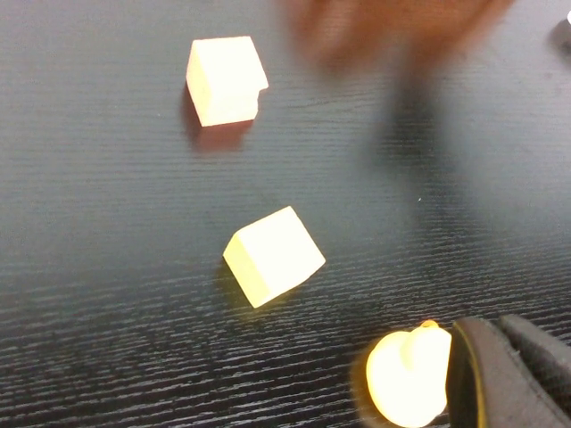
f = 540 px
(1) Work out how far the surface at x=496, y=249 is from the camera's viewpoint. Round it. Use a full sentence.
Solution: In camera coordinates, the surface at x=496, y=249 has a depth of 38 cm.
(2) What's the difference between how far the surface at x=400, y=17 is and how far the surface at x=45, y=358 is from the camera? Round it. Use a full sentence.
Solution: In this image, the surface at x=400, y=17 is behind the surface at x=45, y=358 by roughly 19 cm.
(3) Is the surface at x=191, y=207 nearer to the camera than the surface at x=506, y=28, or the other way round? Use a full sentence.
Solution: Between the surface at x=506, y=28 and the surface at x=191, y=207, the one more in the foreground is the surface at x=191, y=207.
